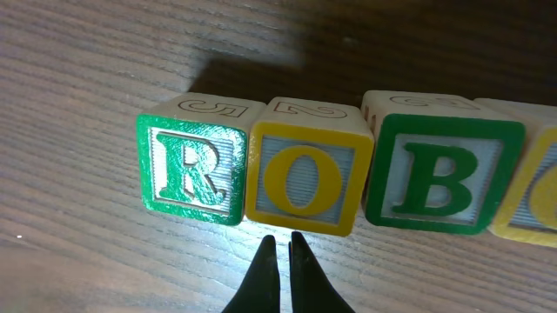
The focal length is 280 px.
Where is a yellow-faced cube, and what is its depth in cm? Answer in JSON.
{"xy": [310, 136], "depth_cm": 6.7}
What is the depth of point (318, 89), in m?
0.092
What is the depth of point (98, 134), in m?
0.111
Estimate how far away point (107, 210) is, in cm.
12.6
